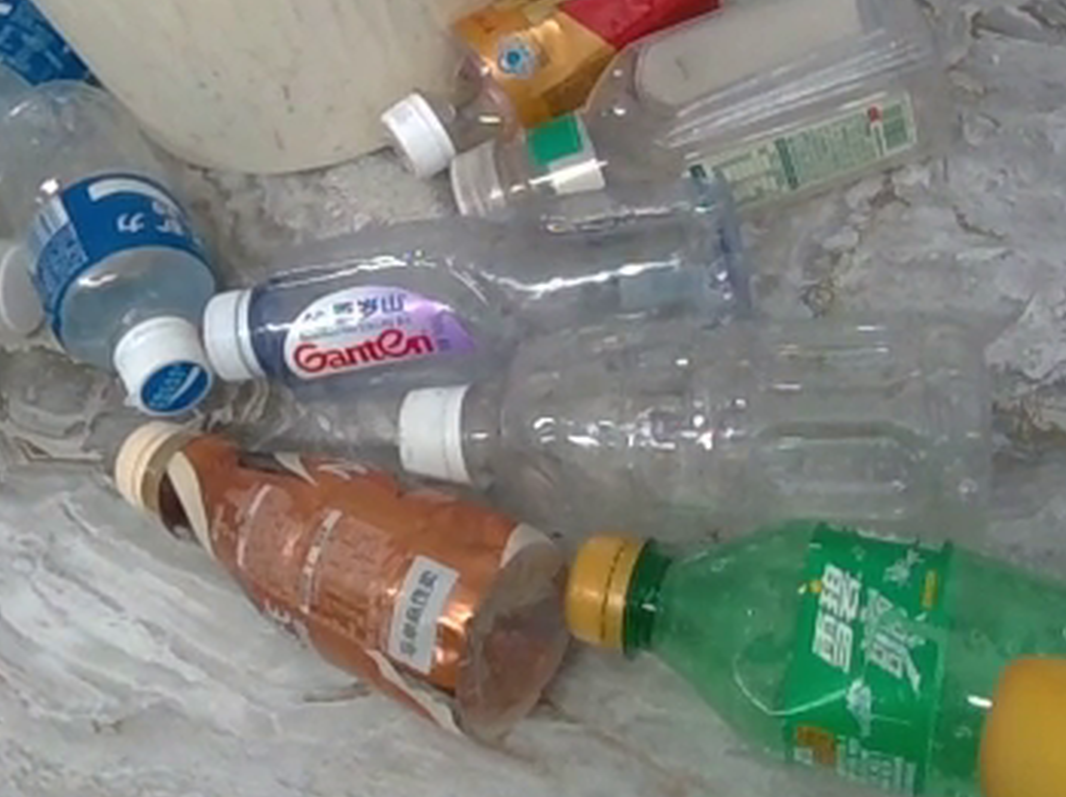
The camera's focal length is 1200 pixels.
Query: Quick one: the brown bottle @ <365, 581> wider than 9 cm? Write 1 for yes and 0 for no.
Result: 0
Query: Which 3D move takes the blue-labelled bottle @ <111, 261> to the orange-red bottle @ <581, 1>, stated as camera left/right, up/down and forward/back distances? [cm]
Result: 16.8 cm right, 9.3 cm up, 0.4 cm forward
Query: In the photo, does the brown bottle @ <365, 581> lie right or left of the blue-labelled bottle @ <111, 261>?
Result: right
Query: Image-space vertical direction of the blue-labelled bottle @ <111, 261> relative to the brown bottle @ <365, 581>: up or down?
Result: up
